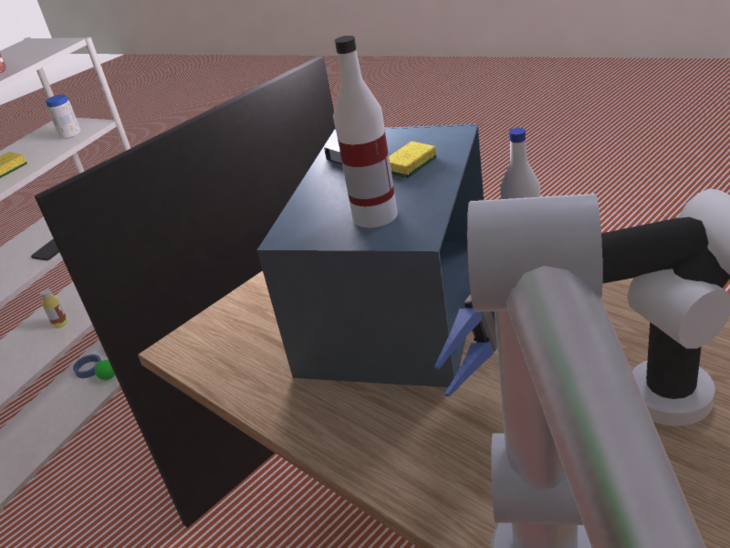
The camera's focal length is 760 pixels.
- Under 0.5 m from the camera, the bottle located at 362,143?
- no
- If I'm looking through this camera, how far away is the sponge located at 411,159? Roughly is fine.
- 1.4 m
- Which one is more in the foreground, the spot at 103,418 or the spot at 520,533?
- the spot at 520,533
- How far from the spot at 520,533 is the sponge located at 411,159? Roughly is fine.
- 0.7 m
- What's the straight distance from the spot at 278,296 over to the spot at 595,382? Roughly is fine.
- 0.8 m
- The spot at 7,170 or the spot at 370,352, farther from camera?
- the spot at 7,170
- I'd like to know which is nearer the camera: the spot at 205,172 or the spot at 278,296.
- the spot at 278,296
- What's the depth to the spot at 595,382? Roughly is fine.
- 0.6 m
